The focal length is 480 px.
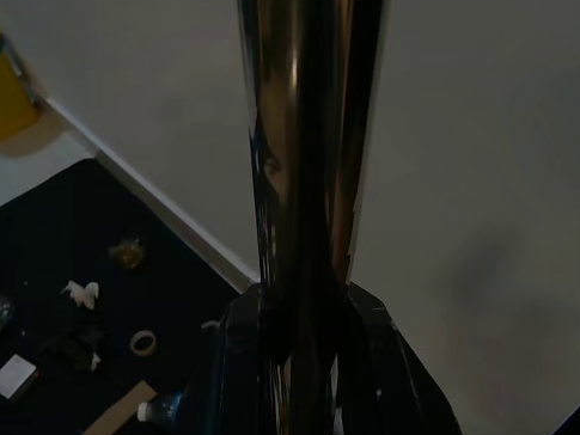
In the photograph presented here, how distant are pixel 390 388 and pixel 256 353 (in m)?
0.02

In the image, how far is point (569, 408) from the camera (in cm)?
45.9

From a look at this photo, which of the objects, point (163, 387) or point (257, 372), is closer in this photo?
point (257, 372)

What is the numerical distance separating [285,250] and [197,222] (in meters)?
0.94

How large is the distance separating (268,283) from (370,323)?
0.02 m

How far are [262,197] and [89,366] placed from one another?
3.045 feet

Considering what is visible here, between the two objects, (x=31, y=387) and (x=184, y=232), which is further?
(x=184, y=232)

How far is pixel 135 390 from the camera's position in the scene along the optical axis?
85.8 centimetres

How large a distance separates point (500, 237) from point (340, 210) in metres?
0.35

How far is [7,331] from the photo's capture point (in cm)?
96.4

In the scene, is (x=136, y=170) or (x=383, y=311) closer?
(x=383, y=311)

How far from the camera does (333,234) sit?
3.15 inches

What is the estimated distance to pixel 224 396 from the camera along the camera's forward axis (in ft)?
0.21

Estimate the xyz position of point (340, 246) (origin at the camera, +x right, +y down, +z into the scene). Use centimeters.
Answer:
(0.8, 0.5, 8.2)

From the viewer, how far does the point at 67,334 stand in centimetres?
91.7

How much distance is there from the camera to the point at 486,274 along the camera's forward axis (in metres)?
0.43

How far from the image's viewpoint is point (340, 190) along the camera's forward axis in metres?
0.08

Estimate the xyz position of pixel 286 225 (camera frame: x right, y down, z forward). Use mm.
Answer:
(0, 1, 79)

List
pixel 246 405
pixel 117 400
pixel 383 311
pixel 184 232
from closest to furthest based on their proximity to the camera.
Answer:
1. pixel 246 405
2. pixel 383 311
3. pixel 117 400
4. pixel 184 232

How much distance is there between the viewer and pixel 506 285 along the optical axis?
1.385 ft

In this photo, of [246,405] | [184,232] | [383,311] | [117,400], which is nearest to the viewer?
[246,405]

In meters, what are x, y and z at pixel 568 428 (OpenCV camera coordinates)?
(0.261, 0.198, 0.456)
